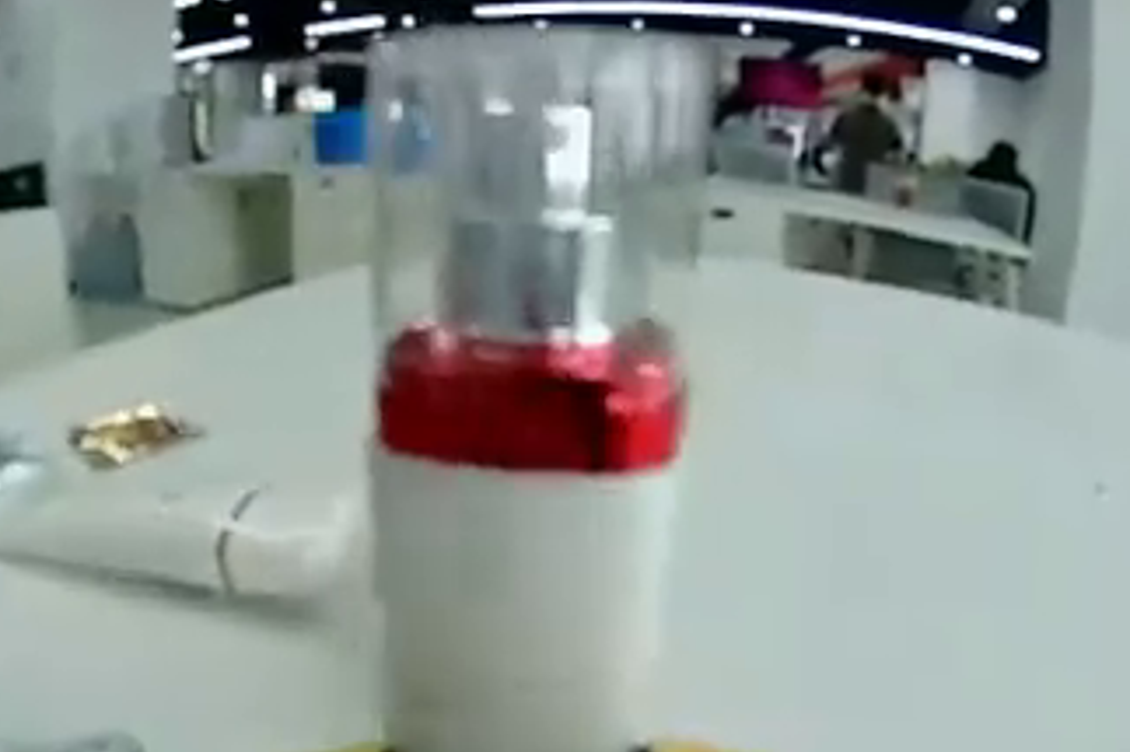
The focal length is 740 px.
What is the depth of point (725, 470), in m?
0.363
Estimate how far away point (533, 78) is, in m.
0.065
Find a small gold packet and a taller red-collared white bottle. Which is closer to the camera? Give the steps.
Small gold packet: at (138, 431), depth ~ 38.6 cm
Taller red-collared white bottle: at (540, 155), depth ~ 6.7 cm
Compare the depths: 6.7 < 38.6
Closer to the camera: taller red-collared white bottle
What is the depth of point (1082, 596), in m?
0.249
